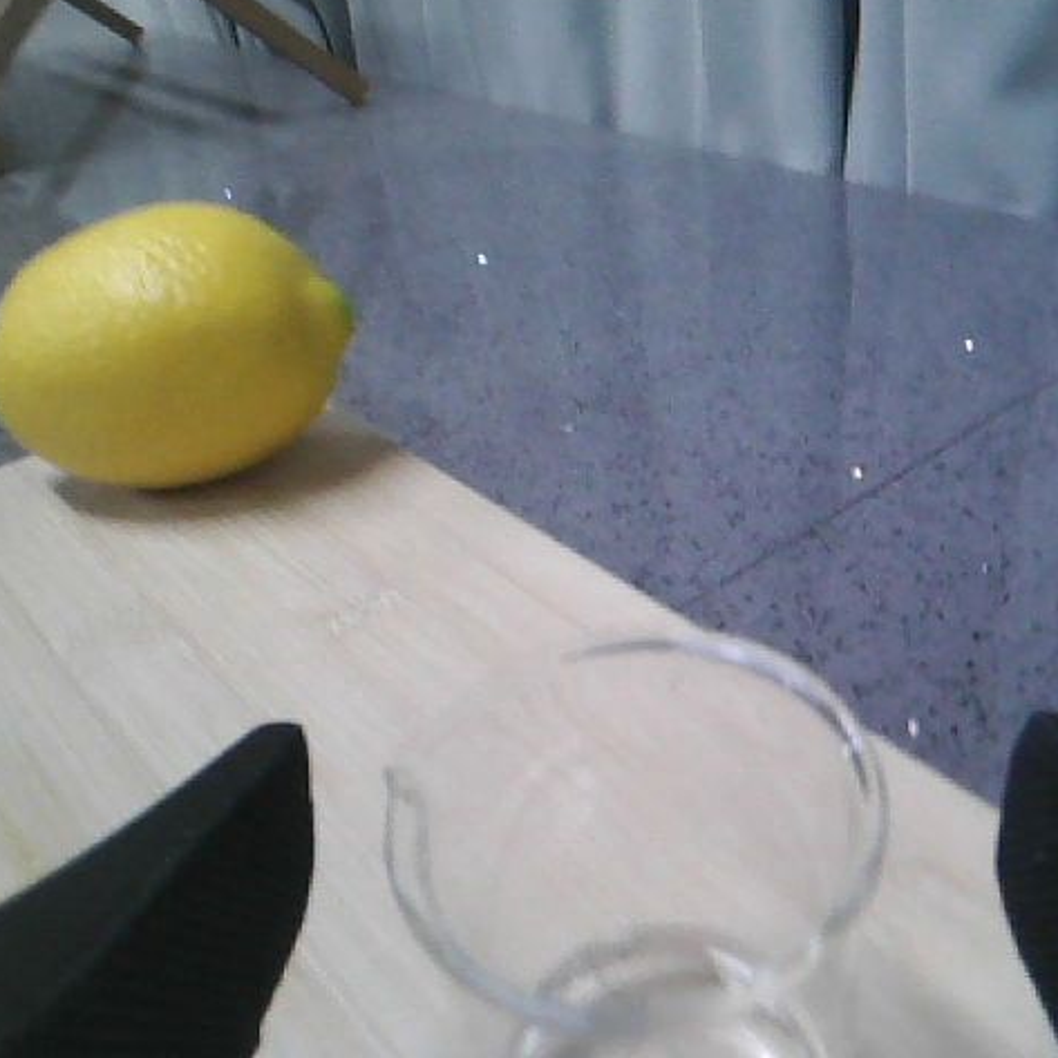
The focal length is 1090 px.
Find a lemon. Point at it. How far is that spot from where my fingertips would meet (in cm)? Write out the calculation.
Where the fingertips would meet: pixel (681, 794), depth ≈ 11.7 cm
Lemon: pixel (164, 343), depth ≈ 24.3 cm
Forward = object depth − fingertip depth = 24.3 − 11.7 = 12.6 cm
Right of the fingertips ≈ -11.3 cm
Down from the fingertips ≈ -6.6 cm
Distance = √(forward² + right² + down²) = √(12.6² + (-11.3)² + (-6.6)²) = 18.2 cm
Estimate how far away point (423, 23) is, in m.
0.781
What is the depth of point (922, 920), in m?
0.161
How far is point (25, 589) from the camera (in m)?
0.238
